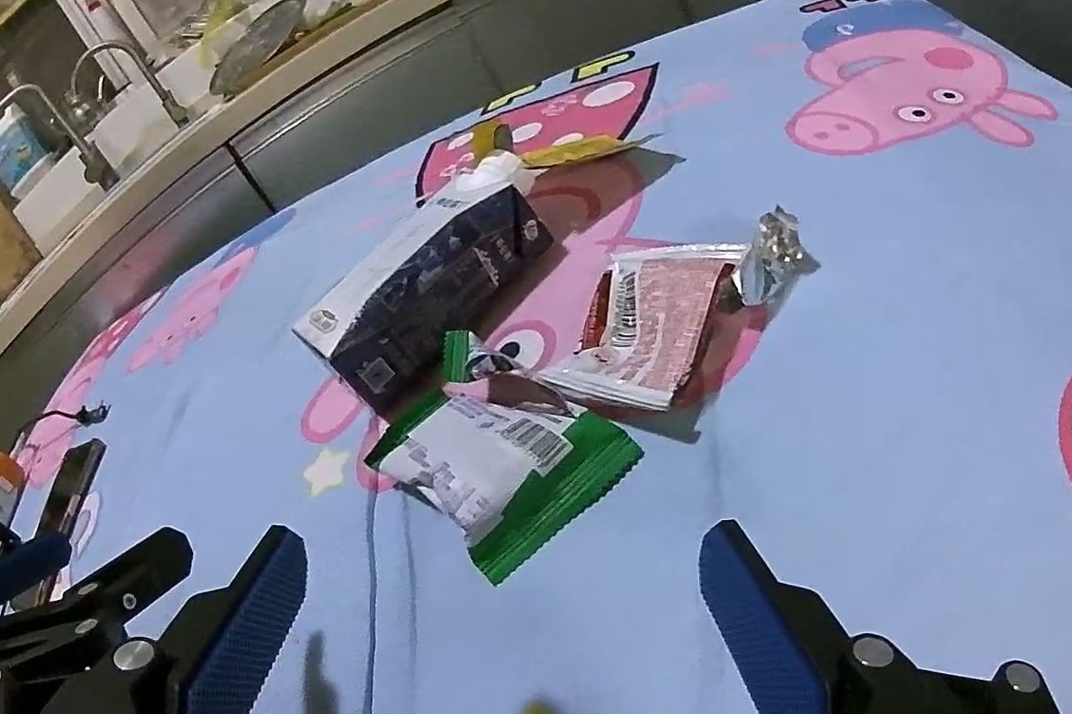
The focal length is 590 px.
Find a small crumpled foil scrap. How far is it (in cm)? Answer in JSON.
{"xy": [778, 257], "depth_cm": 19.7}
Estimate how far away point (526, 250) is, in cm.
27.2
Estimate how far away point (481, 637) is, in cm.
17.6
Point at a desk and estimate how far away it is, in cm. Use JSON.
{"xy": [830, 485], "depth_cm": 15.1}
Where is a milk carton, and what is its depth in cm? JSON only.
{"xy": [421, 290], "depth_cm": 24.5}
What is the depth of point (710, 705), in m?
0.131
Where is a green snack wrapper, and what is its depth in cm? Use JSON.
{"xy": [507, 471], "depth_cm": 18.7}
